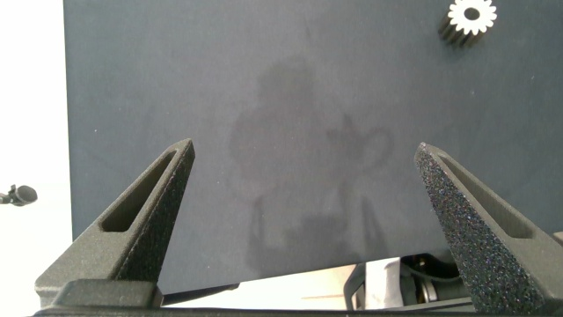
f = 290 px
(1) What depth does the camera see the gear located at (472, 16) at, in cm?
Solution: That's 27.8 cm.
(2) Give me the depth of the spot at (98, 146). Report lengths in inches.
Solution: It's roughly 12.7 in from the lens.
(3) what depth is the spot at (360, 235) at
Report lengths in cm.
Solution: Somewhere near 27.6 cm.
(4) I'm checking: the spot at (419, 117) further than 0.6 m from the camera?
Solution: No
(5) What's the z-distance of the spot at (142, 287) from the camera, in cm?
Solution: 6.0 cm, roughly.
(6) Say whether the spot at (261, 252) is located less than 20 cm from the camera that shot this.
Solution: No
